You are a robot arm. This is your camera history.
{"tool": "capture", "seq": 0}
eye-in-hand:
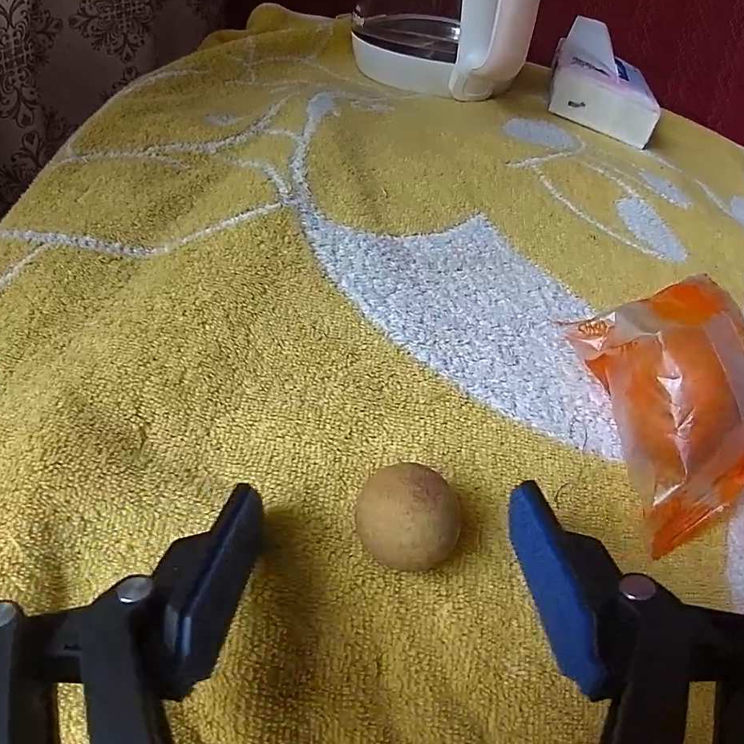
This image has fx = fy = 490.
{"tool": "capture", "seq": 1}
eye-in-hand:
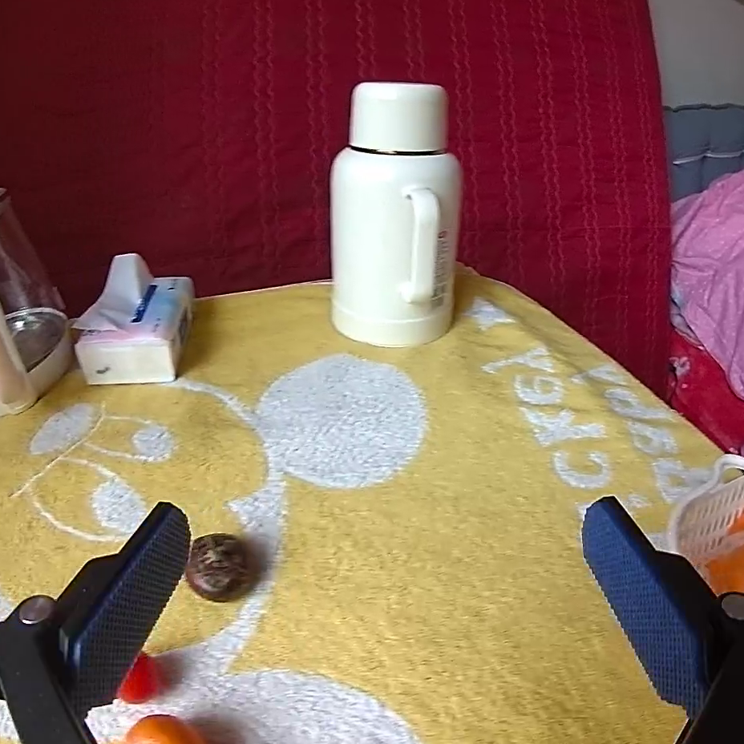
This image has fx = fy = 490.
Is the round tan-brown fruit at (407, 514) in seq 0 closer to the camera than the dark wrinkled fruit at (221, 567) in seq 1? Yes
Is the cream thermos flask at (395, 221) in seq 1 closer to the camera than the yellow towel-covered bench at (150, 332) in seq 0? No
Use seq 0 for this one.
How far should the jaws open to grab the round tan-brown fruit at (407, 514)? About 27 mm
